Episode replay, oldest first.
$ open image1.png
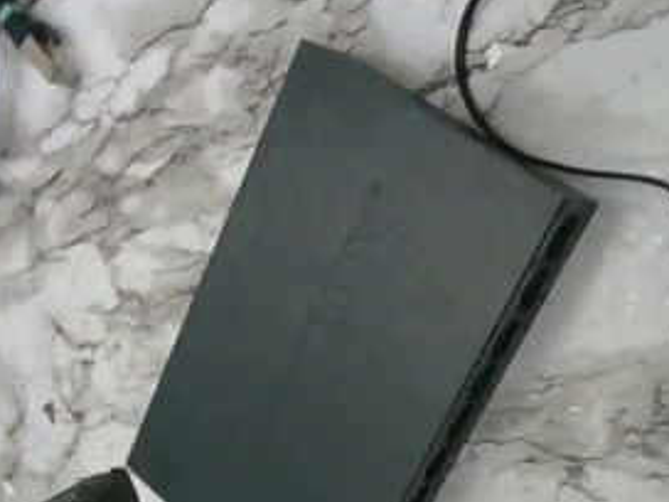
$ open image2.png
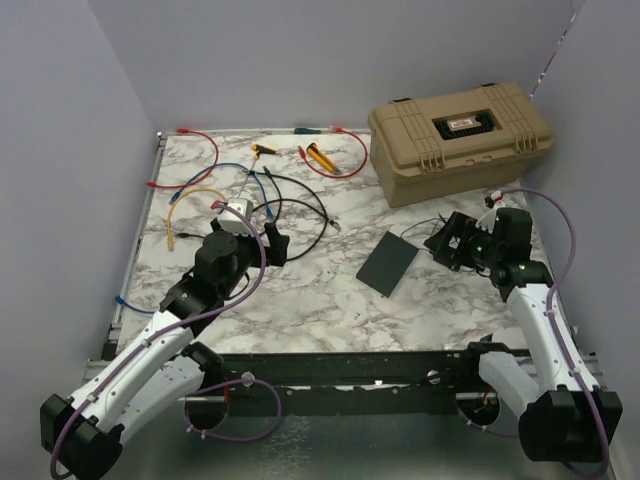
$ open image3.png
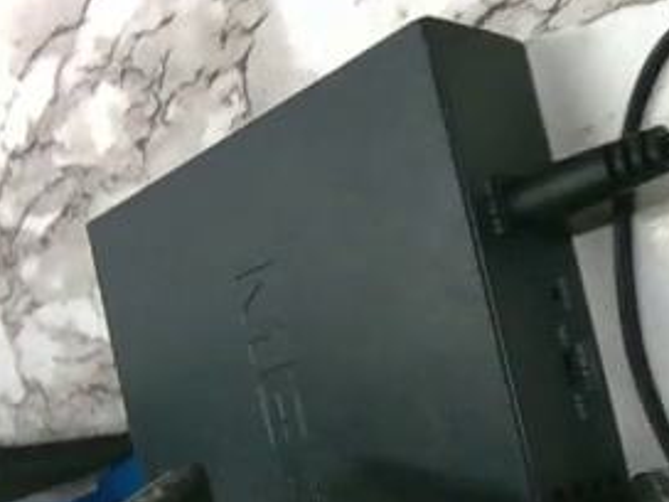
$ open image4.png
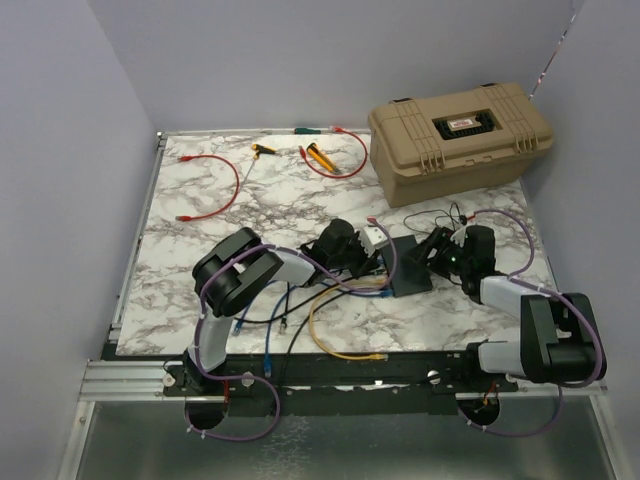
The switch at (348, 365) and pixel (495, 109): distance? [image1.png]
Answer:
3.4 inches
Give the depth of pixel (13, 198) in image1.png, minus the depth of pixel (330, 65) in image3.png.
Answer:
8.8 inches
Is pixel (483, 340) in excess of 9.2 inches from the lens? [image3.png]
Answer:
no
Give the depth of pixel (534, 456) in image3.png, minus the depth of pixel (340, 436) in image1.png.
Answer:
-6.2 inches
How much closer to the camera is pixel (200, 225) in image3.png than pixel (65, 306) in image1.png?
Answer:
8.5 inches
